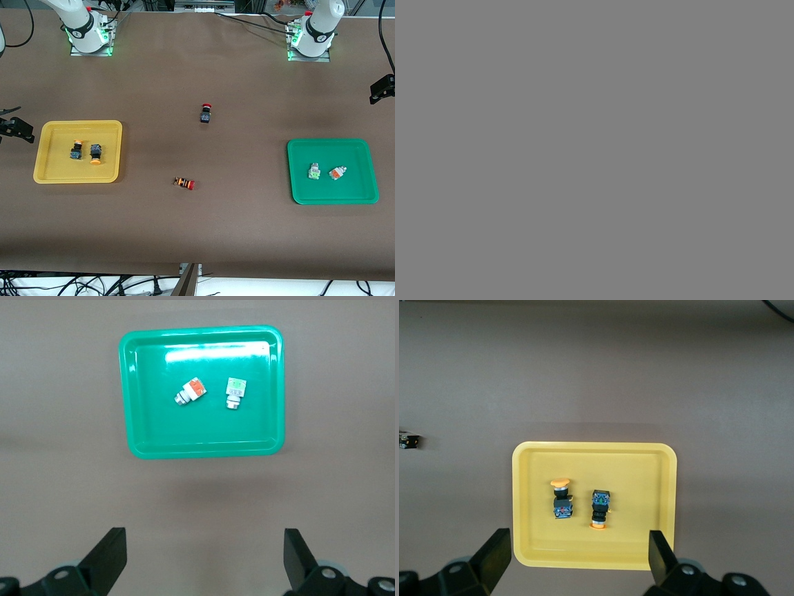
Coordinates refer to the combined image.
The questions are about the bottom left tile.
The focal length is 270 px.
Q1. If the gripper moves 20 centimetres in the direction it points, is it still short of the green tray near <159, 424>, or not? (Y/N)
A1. Y

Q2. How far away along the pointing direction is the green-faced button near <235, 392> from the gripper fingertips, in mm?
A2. ~390 millimetres

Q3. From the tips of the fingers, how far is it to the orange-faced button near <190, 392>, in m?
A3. ~0.409 metres

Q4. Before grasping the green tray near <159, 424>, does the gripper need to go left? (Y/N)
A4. Y

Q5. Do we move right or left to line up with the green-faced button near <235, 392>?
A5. right

